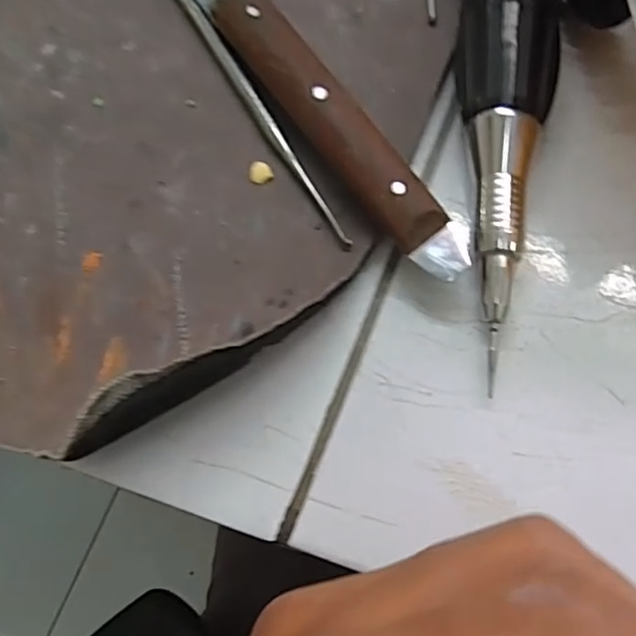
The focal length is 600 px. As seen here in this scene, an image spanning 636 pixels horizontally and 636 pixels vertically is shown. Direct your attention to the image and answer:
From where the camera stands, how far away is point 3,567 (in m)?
1.148

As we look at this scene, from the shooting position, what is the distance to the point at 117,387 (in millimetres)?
134

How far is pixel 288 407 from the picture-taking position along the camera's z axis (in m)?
0.157

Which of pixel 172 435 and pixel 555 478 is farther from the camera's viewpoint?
pixel 172 435

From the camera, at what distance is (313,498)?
0.485 feet

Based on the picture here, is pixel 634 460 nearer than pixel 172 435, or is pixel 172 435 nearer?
pixel 634 460

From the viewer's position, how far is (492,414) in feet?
0.482

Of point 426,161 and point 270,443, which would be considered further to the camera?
point 426,161

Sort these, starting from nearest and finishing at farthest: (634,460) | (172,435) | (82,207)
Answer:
(634,460), (172,435), (82,207)

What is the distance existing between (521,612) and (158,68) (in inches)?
6.94

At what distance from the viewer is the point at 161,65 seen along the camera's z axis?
195mm

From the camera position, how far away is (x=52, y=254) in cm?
17.7

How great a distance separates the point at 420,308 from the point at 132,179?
8.7 cm

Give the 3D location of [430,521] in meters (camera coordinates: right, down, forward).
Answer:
(0.028, 0.050, 0.140)

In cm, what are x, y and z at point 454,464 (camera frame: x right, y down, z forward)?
(3.4, 3.7, 14.4)

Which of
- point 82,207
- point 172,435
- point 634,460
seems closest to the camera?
point 634,460

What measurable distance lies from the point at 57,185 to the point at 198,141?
39 millimetres

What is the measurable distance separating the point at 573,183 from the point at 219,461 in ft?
0.398

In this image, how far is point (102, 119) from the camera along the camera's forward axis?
0.628 ft

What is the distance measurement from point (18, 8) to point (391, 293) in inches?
5.51

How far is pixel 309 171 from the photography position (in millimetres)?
173

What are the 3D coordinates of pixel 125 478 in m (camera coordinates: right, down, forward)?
(-0.047, 0.041, 0.156)
